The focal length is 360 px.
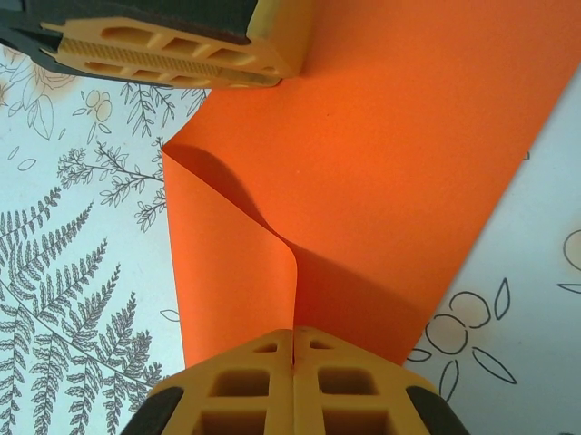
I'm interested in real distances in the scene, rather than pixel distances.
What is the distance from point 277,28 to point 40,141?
14.2 cm

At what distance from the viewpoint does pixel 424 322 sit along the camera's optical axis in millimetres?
88

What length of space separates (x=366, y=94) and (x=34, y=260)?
0.15 meters

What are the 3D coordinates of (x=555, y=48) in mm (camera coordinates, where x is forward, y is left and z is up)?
(86, -64, 41)

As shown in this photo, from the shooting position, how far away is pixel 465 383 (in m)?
0.08

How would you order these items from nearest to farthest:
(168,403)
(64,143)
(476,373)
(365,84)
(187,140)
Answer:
1. (168,403)
2. (476,373)
3. (365,84)
4. (187,140)
5. (64,143)

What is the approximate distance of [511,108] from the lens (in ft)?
0.29

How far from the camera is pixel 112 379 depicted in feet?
0.40

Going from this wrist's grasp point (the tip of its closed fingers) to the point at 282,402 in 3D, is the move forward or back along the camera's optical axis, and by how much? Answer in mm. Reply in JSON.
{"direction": "back", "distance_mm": 34}

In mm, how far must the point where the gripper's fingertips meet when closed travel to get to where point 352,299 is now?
20

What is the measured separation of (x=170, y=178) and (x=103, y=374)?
7.3 cm

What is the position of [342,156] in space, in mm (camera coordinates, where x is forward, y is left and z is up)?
(102, -15, 17)

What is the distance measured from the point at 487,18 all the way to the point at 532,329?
0.08m

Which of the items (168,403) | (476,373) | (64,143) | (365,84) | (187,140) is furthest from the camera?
(64,143)

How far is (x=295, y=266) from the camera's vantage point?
103 mm

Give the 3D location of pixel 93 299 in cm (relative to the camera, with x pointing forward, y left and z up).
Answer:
(13.3, 7.4, -3.1)

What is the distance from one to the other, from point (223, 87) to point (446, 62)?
2.70 inches

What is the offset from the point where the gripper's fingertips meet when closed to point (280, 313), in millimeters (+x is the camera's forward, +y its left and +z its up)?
(9, 4, 7)

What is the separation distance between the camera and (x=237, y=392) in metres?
0.07

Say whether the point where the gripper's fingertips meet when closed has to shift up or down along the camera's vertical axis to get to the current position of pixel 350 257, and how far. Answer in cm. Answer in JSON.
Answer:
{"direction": "up", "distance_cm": 2.3}

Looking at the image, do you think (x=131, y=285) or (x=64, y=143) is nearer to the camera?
(x=131, y=285)

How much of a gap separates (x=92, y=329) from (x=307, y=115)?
0.356ft

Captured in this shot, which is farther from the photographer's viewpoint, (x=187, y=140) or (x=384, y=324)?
(x=187, y=140)

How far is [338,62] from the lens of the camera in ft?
0.35

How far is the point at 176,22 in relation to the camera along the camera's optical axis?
65mm

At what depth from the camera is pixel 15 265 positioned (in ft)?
0.51

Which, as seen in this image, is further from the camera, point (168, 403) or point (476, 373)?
point (476, 373)
